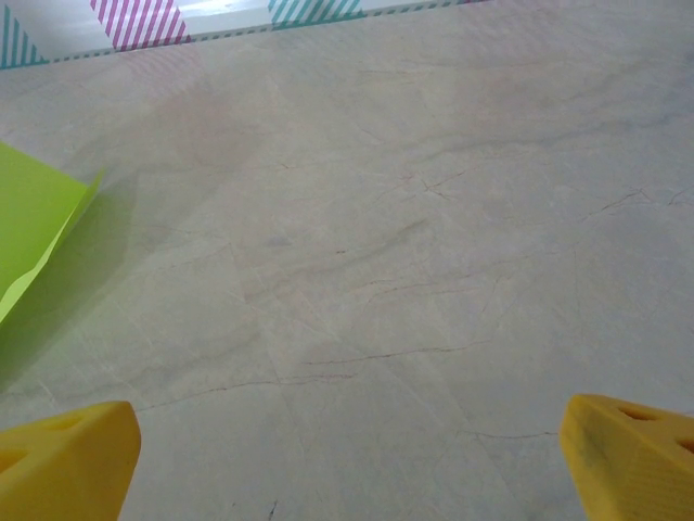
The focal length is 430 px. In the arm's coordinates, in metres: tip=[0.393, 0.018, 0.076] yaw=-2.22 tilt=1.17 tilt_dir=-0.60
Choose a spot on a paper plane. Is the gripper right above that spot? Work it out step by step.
Paper plane: pixel (38, 232)
Spot straight below the gripper: (370, 491)
Offset right in the image ≈ -0.178 m
Offset up in the image ≈ 0.132 m
Image right, in the arm's axes = (cos(yaw), sin(yaw)) = (cos(-2.22), sin(-2.22)) = (-0.605, -0.797)
Image up, in the arm's axes = (-sin(yaw), cos(yaw)) = (0.797, -0.605)
Move = offset right × image right + offset up × image up = -0.178 × (-0.605, -0.797) + 0.132 × (0.797, -0.605) = (0.213, 0.062) m
Target = tip + move = (0.393, 0.018) + (0.213, 0.062) = (0.606, 0.080) m
Distance to move = √(0.213² + 0.062²) = 0.222 m
Lined up (within 0.02 m)? 0.222 ≥ 0.02, so no
